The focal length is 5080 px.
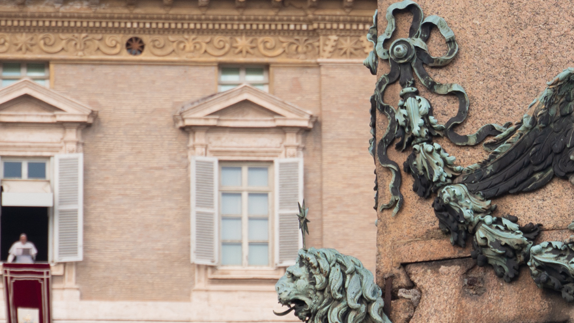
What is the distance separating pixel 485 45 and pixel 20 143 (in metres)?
61.2

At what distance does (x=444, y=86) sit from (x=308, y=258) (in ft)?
2.67

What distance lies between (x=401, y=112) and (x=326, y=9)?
6198 cm

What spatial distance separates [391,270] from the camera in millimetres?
13791

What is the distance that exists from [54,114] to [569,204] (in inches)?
2424

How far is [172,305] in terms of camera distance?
73.8m

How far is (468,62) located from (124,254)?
60.4m

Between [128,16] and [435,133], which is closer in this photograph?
[435,133]

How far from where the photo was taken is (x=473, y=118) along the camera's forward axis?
45.3 feet

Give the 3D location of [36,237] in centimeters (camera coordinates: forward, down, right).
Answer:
(7483, 112, -368)

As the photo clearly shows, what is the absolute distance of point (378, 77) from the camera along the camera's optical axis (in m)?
14.1

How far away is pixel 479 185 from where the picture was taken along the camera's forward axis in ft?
44.5

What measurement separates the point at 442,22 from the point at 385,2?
323 millimetres

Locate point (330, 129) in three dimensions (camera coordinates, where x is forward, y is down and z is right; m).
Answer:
(75.14, -0.48, 0.65)

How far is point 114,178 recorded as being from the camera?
7501 centimetres

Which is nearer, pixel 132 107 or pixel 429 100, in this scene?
pixel 429 100

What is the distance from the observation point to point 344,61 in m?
75.7

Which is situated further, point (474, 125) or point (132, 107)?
point (132, 107)

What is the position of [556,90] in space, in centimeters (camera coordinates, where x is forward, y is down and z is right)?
(1345, -19, 71)

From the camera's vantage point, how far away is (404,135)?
13874mm

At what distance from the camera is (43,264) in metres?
73.3
